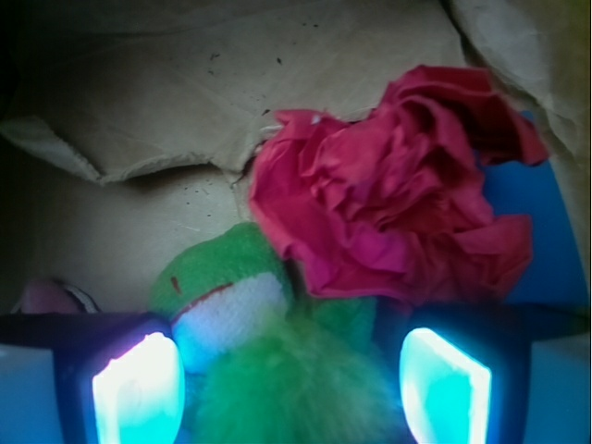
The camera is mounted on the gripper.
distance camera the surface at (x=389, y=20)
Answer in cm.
10.2 centimeters

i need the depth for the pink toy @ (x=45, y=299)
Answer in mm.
87 millimeters

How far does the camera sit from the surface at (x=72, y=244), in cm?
9.8 centimeters

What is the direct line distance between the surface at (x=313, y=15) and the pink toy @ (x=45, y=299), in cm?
13.0 centimeters

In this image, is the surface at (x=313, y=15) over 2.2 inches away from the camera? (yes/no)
yes

